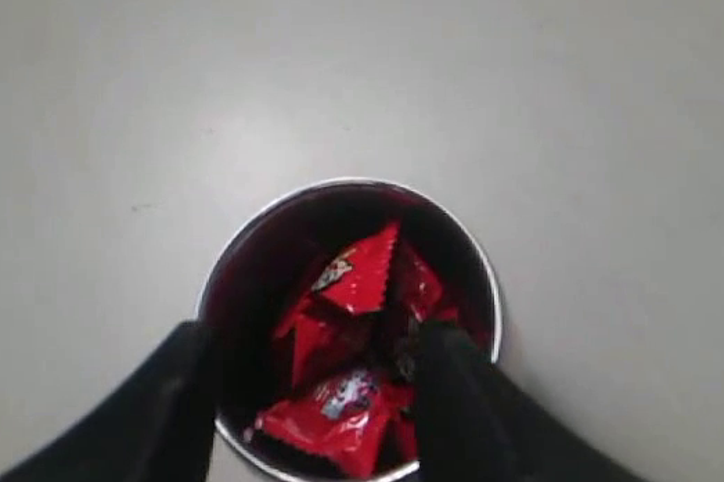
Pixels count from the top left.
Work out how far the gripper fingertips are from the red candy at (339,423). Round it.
roughly 0.03 meters
